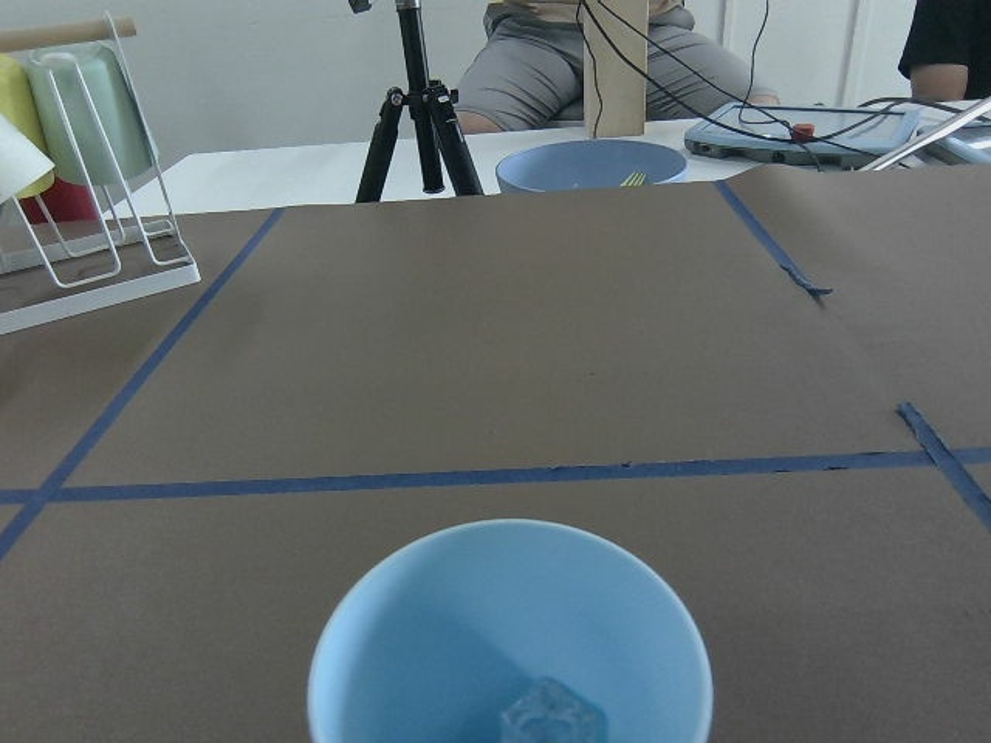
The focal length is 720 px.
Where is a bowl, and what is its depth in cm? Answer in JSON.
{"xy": [582, 163], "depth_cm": 81.8}
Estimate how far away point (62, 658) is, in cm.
25.5
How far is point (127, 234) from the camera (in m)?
0.610
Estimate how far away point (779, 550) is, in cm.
27.4
